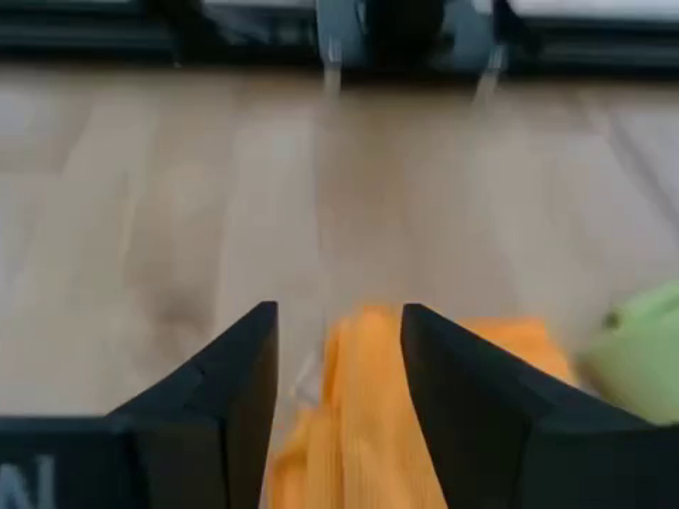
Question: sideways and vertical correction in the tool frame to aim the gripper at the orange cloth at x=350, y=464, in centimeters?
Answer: 0.6 centimeters to the right / 5.5 centimeters down

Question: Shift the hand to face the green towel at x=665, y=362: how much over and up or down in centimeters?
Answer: 13.1 centimeters to the right / 4.4 centimeters down

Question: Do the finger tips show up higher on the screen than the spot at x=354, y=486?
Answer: yep

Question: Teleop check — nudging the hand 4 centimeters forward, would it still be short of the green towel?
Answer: yep

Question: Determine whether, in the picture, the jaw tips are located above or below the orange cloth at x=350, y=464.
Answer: above

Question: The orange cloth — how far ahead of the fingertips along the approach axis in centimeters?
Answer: 1.5 centimeters

